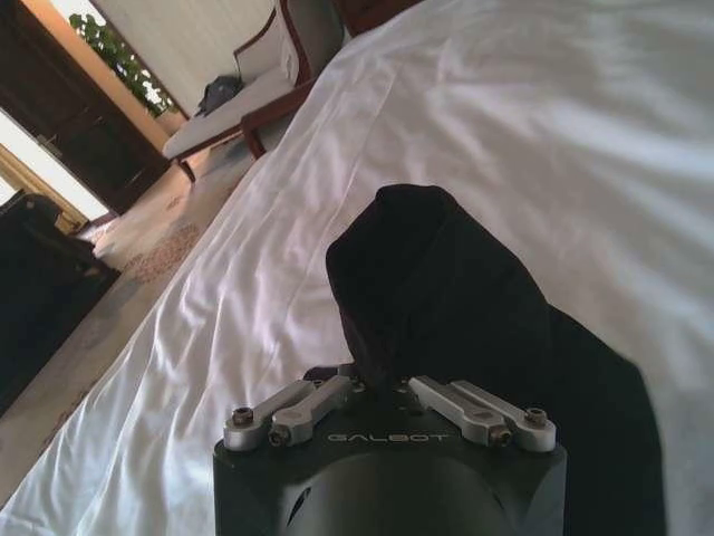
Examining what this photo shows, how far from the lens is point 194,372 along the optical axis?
586 mm

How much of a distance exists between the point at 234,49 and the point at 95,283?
86.27 inches

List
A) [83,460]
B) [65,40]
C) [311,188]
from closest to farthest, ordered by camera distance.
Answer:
1. [83,460]
2. [311,188]
3. [65,40]

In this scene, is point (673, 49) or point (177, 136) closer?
point (673, 49)

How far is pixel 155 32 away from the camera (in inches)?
147.27

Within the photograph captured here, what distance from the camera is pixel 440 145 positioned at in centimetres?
66.4

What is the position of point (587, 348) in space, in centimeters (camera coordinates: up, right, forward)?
(-5.8, 17.8, 32.9)

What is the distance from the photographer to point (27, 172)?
4.161 meters

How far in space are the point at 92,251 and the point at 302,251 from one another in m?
3.319

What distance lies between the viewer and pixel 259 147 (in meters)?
1.804

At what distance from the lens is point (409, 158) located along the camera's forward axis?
0.685 m

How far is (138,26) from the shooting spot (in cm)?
374.0

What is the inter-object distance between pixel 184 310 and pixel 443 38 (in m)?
0.801

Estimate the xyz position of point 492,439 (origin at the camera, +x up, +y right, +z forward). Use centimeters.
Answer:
(-4.7, 3.9, 12.1)

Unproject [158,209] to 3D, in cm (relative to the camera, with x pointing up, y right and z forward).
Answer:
(56.3, -173.4, 390.1)

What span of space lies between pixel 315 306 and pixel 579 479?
0.348m

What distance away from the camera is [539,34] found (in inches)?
28.72

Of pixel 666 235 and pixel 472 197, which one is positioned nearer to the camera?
pixel 666 235

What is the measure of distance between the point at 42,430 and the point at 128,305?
0.815 metres

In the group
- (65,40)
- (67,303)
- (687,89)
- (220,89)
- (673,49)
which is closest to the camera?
(687,89)

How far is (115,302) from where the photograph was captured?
2876 millimetres

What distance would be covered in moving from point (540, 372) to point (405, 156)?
482mm

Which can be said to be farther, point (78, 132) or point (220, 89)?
point (78, 132)
